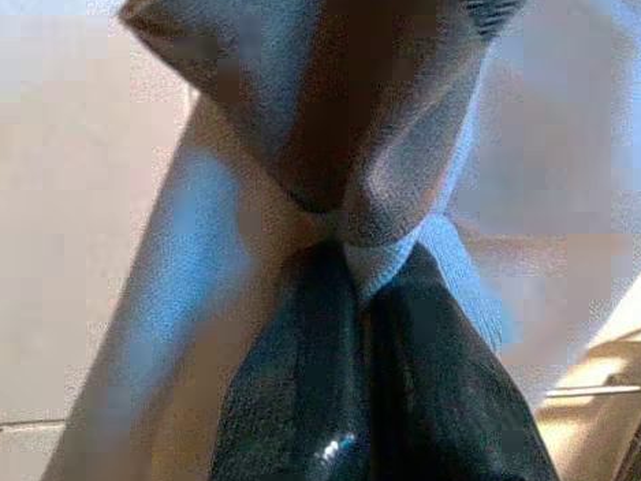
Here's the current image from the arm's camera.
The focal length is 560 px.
Depth reading at the spot at (547, 222)?
Approximately 106mm
Depth reading at the spot at (308, 328)?
Approximately 68mm
Distance from camera to the spot at (550, 470): does it exceed 40mm? Write 1 for yes and 0 for no.
1
does the camera sit more than 30mm from the spot at (334, 265)
Write 1 for yes and 0 for no.
1
Of the spot at (7, 332) and the spot at (614, 22), which has the smaller depth?
The spot at (614, 22)
